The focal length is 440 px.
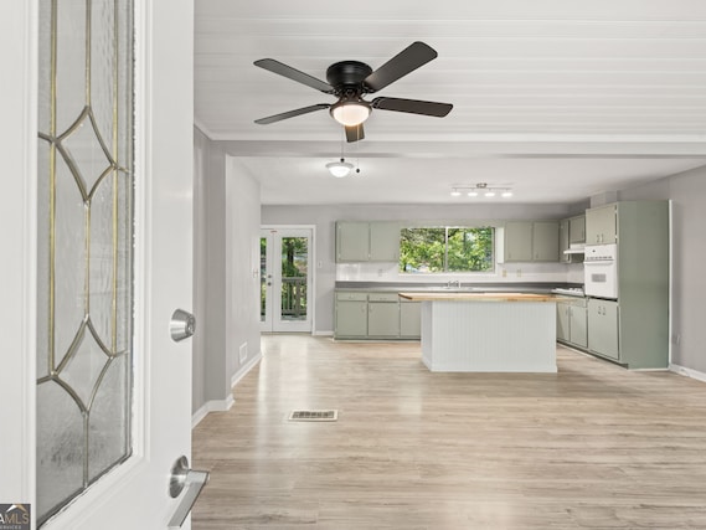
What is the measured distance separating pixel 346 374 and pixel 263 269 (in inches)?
142

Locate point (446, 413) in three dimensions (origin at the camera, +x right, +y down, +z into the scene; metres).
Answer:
(0.79, 1.27, 3.78)

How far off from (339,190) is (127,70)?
615cm

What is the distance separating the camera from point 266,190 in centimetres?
669

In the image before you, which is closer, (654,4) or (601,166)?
(654,4)

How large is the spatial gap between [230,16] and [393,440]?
9.30 ft

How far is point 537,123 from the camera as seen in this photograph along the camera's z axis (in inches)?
144

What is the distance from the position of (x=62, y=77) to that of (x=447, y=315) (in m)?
5.21

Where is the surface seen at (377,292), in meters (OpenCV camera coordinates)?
(0.42, 0.47, 7.58)

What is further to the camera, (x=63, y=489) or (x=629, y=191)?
(x=629, y=191)

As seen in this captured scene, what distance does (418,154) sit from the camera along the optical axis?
4.03 m

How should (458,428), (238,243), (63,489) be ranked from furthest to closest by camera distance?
1. (238,243)
2. (458,428)
3. (63,489)

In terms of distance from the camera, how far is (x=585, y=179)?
5809 millimetres

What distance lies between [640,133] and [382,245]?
446 cm

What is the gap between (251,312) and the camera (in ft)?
18.1

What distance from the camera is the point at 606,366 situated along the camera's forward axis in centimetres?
567

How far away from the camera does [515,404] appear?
13.4 ft

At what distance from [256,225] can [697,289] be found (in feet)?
17.5

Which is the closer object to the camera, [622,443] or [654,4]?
[654,4]

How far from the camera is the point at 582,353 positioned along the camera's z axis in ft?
21.5

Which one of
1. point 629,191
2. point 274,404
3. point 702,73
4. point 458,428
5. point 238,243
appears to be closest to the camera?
point 702,73

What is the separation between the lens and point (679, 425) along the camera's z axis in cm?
358

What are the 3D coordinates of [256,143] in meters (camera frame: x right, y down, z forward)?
(-0.87, -1.09, 3.97)
